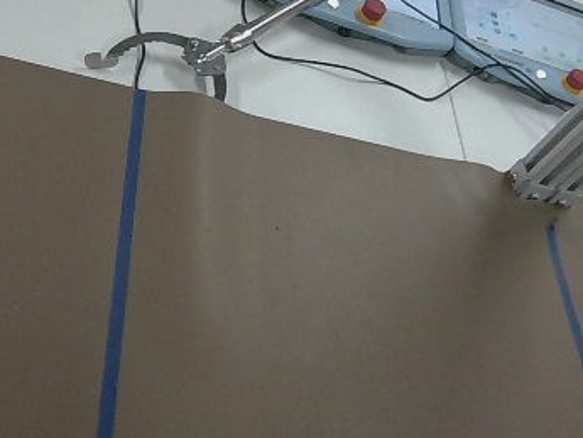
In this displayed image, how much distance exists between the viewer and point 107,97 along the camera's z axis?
637mm

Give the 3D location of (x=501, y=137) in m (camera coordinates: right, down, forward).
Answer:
(0.260, -0.101, 0.974)

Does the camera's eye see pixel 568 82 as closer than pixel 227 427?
No

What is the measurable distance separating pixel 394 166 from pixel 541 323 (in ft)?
0.61

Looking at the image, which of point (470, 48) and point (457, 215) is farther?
point (470, 48)

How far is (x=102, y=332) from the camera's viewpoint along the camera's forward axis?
1.730 feet

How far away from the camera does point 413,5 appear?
101.2 cm

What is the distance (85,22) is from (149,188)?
29.8cm

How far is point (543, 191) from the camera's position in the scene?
2.457 feet

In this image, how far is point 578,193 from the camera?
75.7cm

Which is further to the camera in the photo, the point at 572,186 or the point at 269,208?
the point at 572,186

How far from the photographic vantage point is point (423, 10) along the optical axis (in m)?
1.02

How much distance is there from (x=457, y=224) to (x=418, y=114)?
10.42 inches

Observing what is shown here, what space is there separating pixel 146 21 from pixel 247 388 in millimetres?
469

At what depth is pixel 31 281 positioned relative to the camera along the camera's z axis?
527mm

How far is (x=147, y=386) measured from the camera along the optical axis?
0.52m

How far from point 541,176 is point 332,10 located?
34.7 cm

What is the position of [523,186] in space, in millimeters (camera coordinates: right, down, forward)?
(219, -31, 747)

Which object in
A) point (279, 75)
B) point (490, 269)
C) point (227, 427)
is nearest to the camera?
point (227, 427)

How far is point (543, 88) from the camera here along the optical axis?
1.01m

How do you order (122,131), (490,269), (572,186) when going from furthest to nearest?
(572,186) → (490,269) → (122,131)

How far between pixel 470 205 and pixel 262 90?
271 mm

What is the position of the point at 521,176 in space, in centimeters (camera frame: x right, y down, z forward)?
(21.8, -4.0, 74.7)
